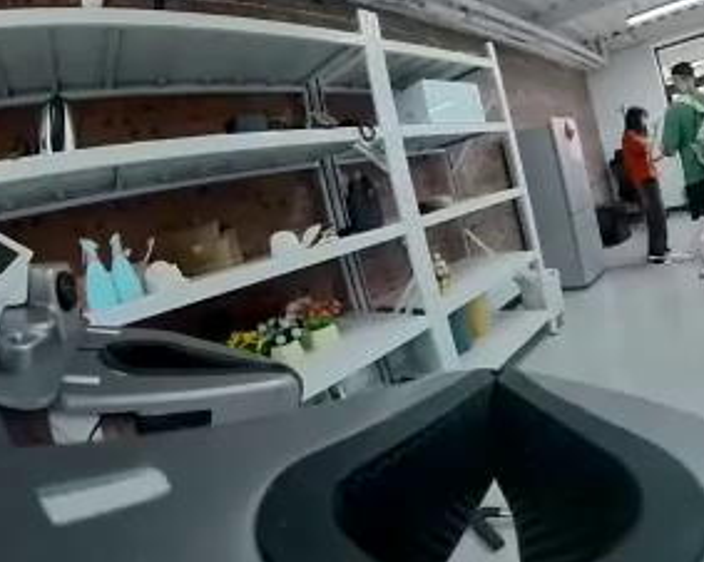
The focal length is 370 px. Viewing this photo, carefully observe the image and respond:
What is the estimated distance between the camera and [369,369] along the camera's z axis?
2.031m

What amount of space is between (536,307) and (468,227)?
0.780 m

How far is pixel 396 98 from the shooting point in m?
1.763

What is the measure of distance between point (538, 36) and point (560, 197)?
172.5 cm

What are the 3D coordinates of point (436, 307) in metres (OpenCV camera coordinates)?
(0.334, 0.112, 1.540)

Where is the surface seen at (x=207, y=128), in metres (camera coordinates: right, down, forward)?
(-0.672, -0.640, 1.682)

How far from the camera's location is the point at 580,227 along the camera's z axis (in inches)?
99.09

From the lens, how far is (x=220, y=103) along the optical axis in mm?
1694

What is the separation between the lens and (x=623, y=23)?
301.9 cm

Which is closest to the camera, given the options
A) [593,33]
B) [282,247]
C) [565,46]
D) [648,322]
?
[282,247]

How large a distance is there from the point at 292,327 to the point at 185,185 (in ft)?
2.450

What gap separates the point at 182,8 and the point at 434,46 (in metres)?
1.719

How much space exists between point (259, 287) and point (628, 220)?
4.047 metres

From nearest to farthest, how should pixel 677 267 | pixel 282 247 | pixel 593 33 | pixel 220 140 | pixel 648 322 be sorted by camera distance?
pixel 220 140 < pixel 282 247 < pixel 648 322 < pixel 677 267 < pixel 593 33

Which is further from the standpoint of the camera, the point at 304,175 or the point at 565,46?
the point at 565,46

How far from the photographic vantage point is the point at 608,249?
3316 millimetres

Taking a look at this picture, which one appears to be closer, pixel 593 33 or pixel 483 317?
pixel 483 317

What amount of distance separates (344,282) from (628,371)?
1462 millimetres

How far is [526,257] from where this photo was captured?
76.98 inches

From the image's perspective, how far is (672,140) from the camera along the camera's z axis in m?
1.652

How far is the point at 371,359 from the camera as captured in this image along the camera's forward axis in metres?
1.388

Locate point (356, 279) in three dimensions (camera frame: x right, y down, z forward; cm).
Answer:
(2.4, -0.6, 200.2)

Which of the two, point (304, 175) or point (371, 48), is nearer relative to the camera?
point (371, 48)
